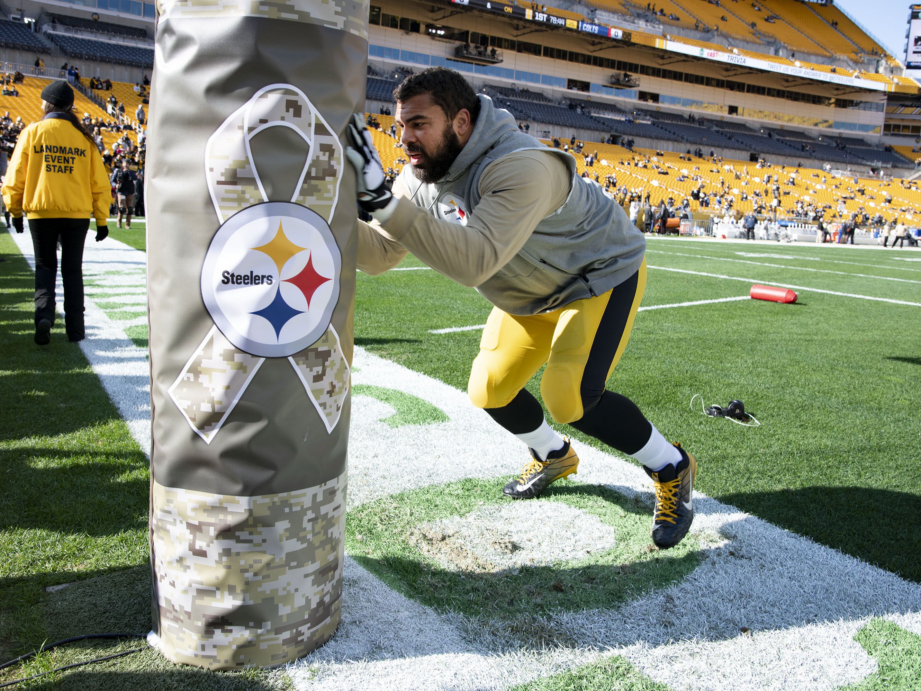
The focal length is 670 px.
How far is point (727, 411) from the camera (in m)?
4.316
